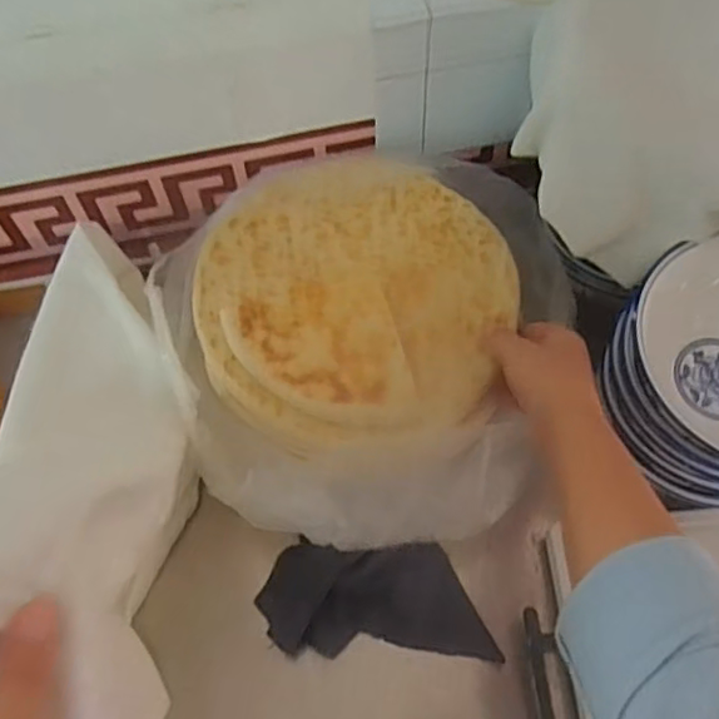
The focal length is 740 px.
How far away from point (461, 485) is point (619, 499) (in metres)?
0.18

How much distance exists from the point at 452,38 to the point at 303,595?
0.47 meters

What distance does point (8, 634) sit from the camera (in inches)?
12.38

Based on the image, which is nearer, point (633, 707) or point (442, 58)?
point (633, 707)

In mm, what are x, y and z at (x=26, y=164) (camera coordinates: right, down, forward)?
(-278, -163, 617)

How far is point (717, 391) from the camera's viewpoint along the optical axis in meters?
0.58

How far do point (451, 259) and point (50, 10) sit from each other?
0.37 m

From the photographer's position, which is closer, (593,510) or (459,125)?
(593,510)

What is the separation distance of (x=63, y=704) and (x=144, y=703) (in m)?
0.28

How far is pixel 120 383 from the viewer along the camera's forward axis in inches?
23.51

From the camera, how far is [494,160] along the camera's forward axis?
708 mm

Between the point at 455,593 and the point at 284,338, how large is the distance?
25.7 centimetres

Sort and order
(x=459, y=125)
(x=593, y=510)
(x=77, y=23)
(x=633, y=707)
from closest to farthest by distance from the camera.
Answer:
(x=633, y=707) → (x=593, y=510) → (x=77, y=23) → (x=459, y=125)

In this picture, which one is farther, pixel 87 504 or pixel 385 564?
pixel 385 564

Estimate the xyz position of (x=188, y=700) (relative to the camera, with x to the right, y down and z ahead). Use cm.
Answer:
(-13.8, 27.6, 59.7)

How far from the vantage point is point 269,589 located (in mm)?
627

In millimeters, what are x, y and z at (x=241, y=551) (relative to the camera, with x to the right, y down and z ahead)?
(-103, 167, 640)

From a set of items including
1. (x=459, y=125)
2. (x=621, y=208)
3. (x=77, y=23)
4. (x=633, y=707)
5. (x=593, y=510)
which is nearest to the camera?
(x=633, y=707)

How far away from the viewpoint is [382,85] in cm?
61.3

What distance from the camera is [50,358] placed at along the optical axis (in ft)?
1.92

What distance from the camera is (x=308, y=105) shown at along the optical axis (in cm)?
62.5

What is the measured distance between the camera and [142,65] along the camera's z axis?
0.61 metres

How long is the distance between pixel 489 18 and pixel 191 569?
0.52 m
